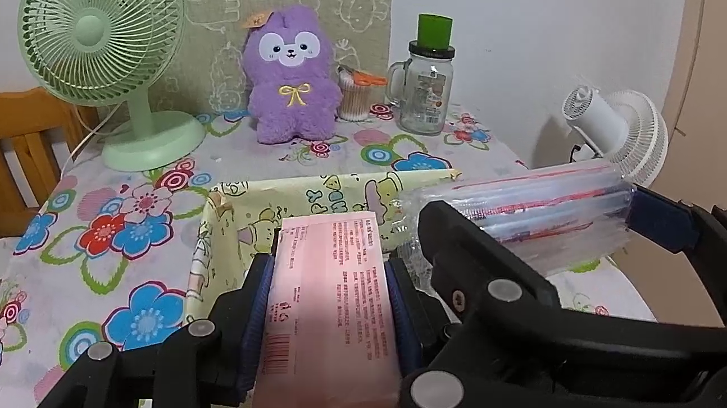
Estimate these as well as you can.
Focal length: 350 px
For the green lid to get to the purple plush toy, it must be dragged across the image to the left.
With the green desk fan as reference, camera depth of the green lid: farther.
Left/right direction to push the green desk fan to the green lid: right.
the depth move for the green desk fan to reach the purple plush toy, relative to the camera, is farther
